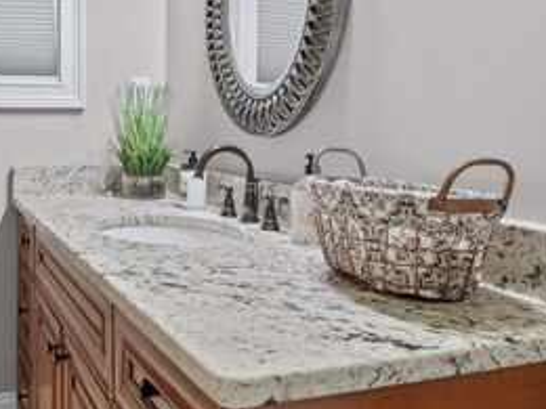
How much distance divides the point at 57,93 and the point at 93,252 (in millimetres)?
1014

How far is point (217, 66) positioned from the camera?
1.78 meters

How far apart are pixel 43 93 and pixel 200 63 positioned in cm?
55

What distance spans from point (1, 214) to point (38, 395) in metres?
0.63

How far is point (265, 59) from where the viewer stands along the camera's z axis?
1.58 meters

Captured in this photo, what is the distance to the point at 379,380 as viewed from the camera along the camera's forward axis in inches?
28.1

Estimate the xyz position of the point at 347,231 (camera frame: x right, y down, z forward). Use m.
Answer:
(0.10, 0.04, 0.98)

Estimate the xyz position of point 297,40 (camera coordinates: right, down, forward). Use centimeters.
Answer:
(5, -39, 144)

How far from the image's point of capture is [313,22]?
1.38 m

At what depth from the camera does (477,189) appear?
1.11 m

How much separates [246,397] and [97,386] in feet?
1.79

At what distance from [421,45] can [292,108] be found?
14.8 inches

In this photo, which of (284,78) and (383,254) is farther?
(284,78)

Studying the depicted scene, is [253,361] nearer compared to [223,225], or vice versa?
[253,361]

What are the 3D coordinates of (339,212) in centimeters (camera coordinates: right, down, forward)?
(9, 1, 99)

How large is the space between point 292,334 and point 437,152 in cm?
55

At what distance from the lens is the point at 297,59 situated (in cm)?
144

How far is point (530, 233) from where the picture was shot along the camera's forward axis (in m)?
1.01

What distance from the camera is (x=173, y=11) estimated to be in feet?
6.78

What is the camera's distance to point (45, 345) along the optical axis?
59.4 inches

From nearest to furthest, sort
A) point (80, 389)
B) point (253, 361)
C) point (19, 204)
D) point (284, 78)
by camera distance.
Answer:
point (253, 361)
point (80, 389)
point (284, 78)
point (19, 204)

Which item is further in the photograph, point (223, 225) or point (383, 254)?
point (223, 225)

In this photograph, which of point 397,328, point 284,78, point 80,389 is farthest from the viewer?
point 284,78
